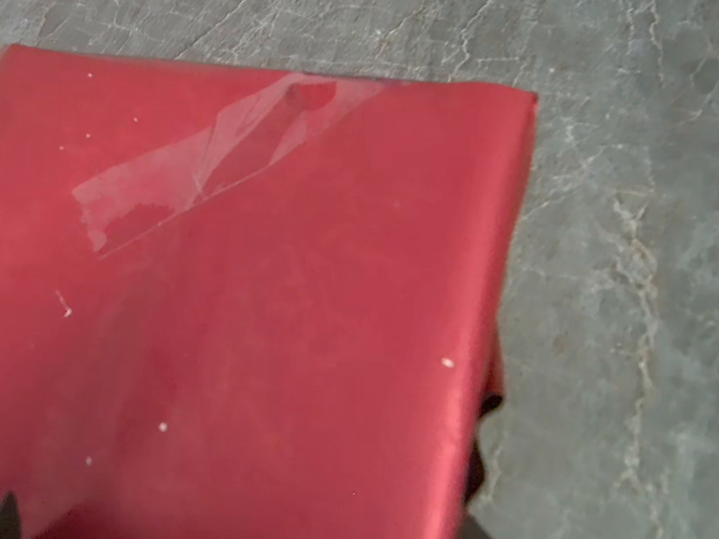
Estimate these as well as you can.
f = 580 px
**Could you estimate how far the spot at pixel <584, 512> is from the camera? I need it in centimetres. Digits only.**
16.4

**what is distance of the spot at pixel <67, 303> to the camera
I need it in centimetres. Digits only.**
10.9

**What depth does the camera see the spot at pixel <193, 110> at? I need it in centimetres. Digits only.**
12.3

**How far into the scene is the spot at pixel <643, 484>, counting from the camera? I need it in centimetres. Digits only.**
16.6

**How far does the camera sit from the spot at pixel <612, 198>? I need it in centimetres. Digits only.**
19.6

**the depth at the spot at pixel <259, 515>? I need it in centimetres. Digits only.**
9.0

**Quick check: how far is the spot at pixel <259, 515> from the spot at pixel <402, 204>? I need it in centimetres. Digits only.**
5.3

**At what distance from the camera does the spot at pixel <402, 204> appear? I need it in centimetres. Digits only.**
10.7

